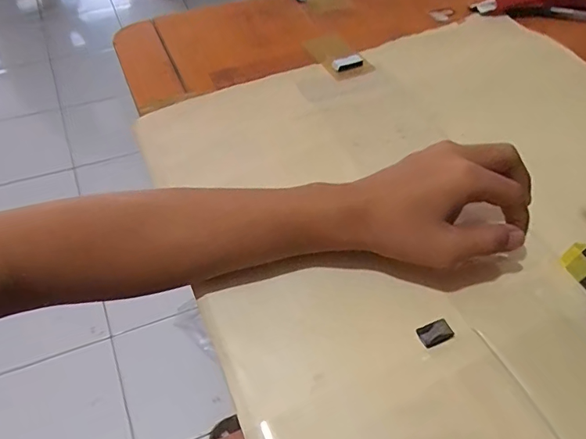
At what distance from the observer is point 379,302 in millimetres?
316

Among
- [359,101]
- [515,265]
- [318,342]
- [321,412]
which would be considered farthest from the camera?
[359,101]

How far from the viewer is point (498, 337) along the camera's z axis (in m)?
0.312

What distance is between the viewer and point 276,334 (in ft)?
0.993

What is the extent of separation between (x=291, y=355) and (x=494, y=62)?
1.326 feet

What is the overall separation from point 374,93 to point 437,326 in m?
0.250

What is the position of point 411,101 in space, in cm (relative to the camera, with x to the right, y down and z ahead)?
(11.8, -11.8, 46.6)

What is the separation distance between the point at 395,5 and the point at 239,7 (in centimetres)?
22.6

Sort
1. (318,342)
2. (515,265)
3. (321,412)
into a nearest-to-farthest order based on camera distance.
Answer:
(321,412) → (318,342) → (515,265)

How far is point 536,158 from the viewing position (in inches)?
17.21

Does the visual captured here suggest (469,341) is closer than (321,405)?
No

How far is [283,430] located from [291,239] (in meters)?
0.117

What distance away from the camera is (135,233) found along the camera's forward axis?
0.951ft

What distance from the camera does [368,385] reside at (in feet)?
0.934

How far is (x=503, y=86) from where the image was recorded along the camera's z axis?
0.495 m

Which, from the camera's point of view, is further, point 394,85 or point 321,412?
point 394,85

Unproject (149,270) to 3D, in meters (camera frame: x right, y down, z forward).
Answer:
(-0.095, 0.034, 0.301)

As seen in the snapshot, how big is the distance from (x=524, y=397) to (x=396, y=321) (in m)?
0.090

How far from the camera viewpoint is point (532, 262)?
349mm

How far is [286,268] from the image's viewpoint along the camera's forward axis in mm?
325

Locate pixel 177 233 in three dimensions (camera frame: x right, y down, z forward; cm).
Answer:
(-7.5, 0.9, 29.6)

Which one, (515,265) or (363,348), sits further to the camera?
(515,265)

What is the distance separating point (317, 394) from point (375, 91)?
0.306 meters
